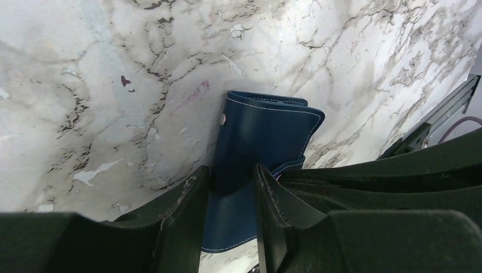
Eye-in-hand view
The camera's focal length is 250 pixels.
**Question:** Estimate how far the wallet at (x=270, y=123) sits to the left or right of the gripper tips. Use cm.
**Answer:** Should be 2.3 cm right.

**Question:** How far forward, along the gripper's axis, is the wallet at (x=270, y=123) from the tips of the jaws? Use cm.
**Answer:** 1.7 cm more.

